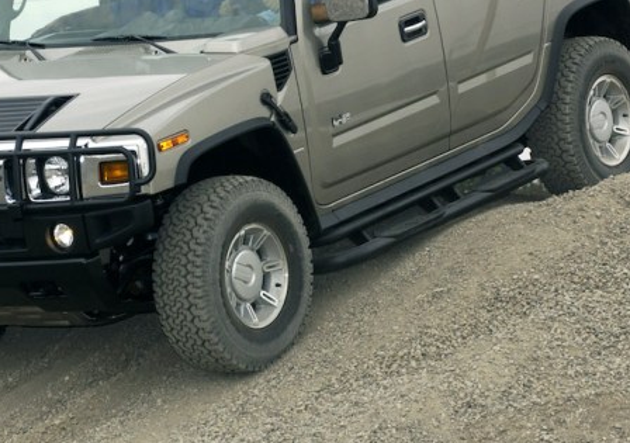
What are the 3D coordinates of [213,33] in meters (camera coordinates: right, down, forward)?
(-0.56, -1.03, 9.57)

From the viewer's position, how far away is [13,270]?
28.2 feet

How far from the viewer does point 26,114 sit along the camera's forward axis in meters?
8.70

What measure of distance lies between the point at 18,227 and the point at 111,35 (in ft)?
5.35

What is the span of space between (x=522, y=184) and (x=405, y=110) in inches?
54.9

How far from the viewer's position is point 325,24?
9.67 m

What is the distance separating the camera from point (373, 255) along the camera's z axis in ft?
33.4

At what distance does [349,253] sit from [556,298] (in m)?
1.23

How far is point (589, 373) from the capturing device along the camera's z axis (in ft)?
29.0

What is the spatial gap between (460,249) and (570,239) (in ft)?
2.10

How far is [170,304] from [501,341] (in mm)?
1758

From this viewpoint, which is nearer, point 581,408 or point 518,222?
point 581,408

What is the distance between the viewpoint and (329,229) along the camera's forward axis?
996cm

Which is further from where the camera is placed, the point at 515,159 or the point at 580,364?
the point at 515,159

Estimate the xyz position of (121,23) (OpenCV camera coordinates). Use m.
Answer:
(-1.10, -1.13, 9.90)

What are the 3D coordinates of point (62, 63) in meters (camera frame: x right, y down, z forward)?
(-1.37, -0.86, 9.47)

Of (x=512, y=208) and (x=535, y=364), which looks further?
(x=512, y=208)

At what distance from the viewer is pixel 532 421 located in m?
8.41

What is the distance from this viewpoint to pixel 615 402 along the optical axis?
8552mm

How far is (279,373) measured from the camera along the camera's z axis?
30.2 feet

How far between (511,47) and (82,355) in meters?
3.30
